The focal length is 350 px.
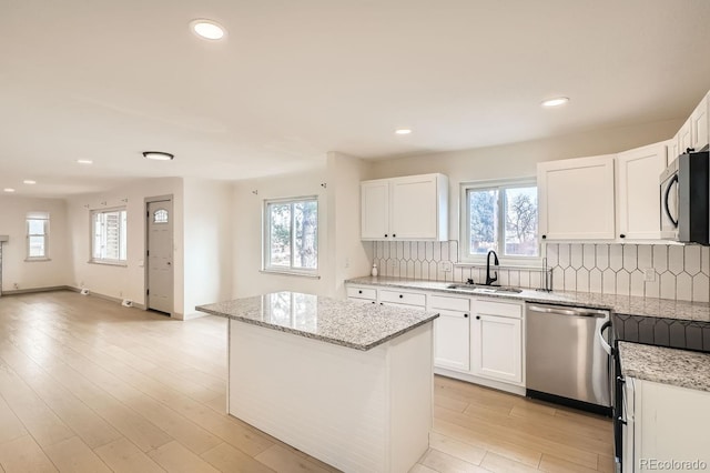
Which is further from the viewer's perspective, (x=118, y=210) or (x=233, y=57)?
(x=118, y=210)

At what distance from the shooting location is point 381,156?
436 centimetres

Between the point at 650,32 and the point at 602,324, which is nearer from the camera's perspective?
the point at 650,32

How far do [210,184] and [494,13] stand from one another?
5.81 meters

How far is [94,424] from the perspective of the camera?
2.67 meters

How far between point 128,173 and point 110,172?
23cm

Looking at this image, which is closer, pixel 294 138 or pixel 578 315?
pixel 578 315

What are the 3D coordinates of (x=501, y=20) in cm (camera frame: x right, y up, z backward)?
(68, 99, -162)

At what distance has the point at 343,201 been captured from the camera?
4.21m

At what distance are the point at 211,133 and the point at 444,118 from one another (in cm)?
220

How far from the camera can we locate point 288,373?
95.4 inches

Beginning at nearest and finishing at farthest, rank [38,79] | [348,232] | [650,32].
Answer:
[650,32]
[38,79]
[348,232]

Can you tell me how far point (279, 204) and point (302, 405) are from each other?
4271 millimetres

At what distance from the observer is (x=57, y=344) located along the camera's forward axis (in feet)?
15.1

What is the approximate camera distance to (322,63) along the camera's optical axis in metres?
2.03

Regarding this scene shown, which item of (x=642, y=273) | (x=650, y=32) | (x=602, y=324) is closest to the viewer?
(x=650, y=32)

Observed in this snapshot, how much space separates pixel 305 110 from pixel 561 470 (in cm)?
301

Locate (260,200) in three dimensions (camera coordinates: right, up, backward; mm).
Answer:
(-1698, 645, -6305)

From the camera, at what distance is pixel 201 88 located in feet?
7.75

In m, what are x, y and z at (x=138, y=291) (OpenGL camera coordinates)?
(-4.22, -1.07, -6.85)

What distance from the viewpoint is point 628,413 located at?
161cm

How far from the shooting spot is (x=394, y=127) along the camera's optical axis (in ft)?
10.5

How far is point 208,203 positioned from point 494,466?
5.81m
